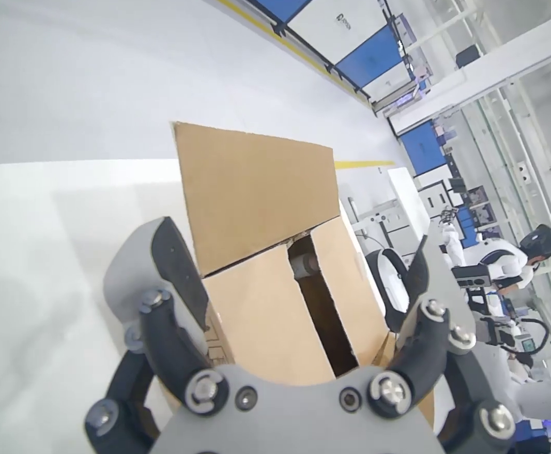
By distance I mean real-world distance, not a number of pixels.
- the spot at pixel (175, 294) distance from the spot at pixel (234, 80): 2.04 m
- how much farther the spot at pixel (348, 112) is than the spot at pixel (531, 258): 2.21 m
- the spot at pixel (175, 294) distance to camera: 0.08 m
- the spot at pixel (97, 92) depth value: 1.02 m
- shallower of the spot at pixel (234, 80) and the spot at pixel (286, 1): the spot at pixel (234, 80)
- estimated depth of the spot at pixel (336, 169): 2.72 m
